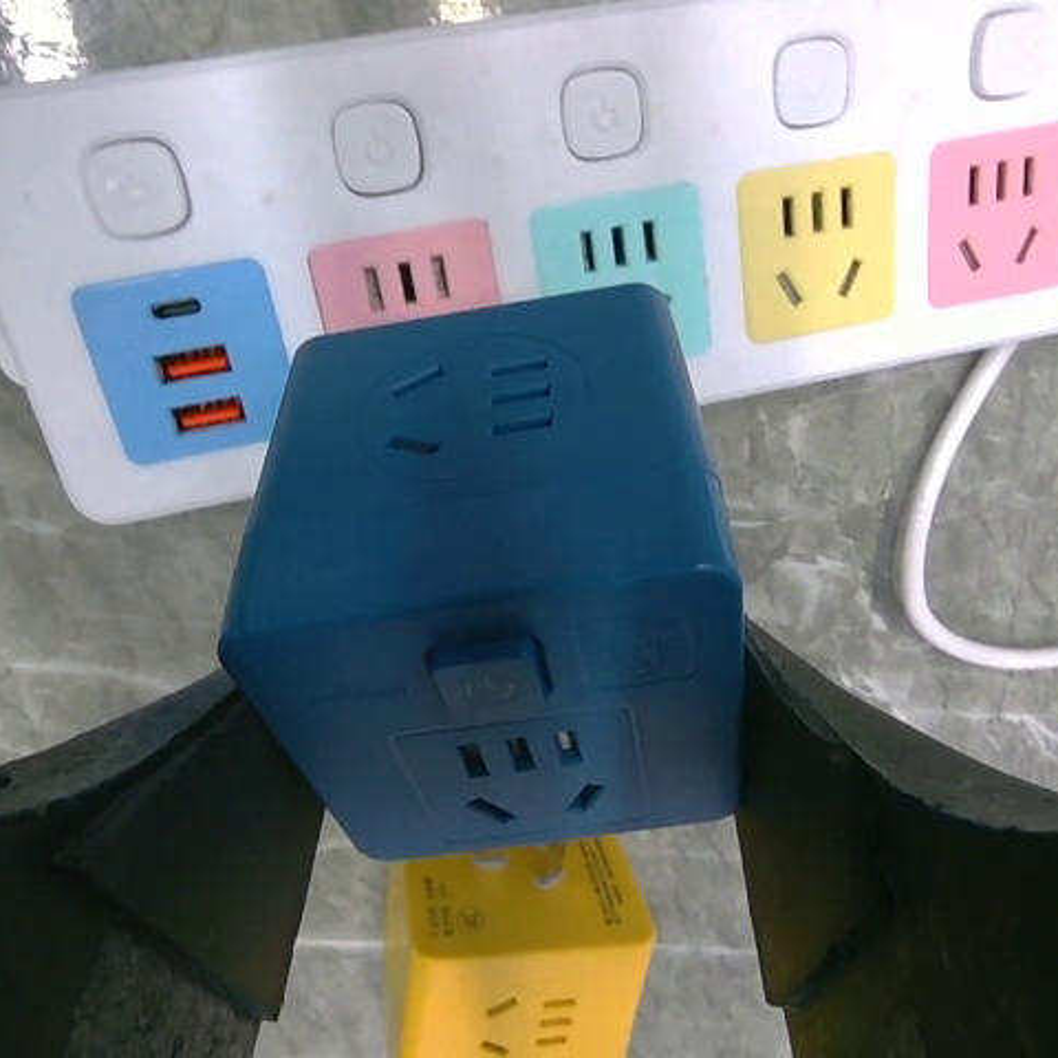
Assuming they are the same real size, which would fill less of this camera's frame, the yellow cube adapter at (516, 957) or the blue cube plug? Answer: the yellow cube adapter
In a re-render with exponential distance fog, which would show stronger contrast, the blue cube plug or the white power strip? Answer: the blue cube plug
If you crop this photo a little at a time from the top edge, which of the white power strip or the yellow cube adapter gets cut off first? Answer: the white power strip
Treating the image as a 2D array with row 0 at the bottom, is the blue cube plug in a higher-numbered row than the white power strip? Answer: no
